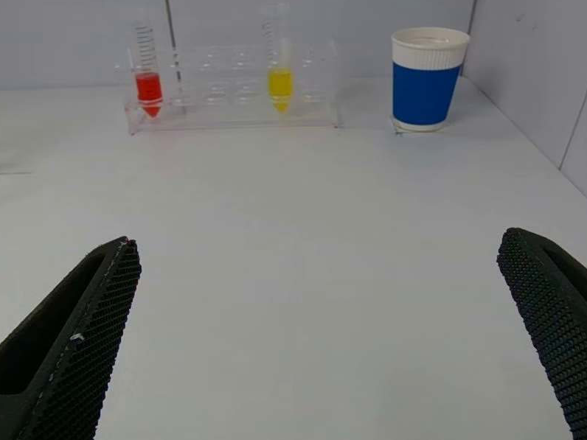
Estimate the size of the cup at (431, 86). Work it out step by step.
Physical size ≈ 11.0 cm
Edges: (431, 27), (431, 130)
Size in pixels = 130 - 27 = 103 px
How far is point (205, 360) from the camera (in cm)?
27.9
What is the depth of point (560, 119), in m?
0.44
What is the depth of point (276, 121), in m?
0.55
